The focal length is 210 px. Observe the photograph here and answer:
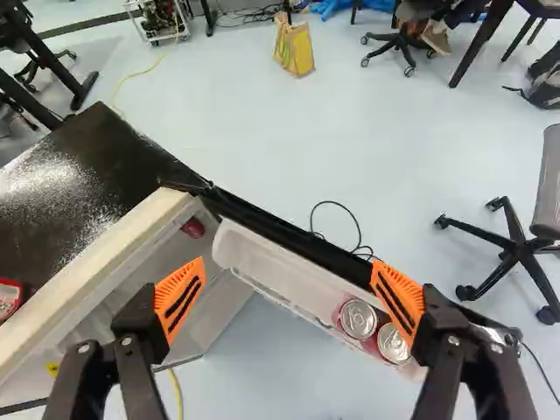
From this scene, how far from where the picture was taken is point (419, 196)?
1223 mm

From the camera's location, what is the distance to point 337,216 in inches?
47.32

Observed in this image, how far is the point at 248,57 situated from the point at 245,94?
0.626 metres

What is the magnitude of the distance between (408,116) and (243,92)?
1.315 metres

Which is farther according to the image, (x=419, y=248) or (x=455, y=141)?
(x=455, y=141)

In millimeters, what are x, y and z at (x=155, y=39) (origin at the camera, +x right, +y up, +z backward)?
(-1411, 1910, -2155)

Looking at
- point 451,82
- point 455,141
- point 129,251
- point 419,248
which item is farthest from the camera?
point 451,82

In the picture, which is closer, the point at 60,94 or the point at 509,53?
the point at 509,53

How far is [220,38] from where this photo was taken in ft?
7.399

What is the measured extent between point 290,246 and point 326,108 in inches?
62.96

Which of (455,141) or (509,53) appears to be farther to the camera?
(509,53)

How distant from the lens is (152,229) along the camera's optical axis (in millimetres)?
328

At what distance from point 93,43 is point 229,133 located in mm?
2669

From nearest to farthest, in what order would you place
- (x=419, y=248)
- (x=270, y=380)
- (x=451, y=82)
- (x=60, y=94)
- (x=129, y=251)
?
(x=129, y=251) < (x=270, y=380) < (x=419, y=248) < (x=451, y=82) < (x=60, y=94)

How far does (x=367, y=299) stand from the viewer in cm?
29.2

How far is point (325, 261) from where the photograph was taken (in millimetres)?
297

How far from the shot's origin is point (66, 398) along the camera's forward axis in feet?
0.255

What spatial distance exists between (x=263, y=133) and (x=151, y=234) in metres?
1.353

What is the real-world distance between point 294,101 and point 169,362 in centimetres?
178.4

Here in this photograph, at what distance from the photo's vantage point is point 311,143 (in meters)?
1.450

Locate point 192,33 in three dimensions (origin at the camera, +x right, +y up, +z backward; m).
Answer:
(-1.095, 2.137, -2.347)

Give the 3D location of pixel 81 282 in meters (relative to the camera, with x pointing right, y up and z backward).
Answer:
(-0.291, -0.088, -0.287)

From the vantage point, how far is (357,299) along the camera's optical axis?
32.5 centimetres
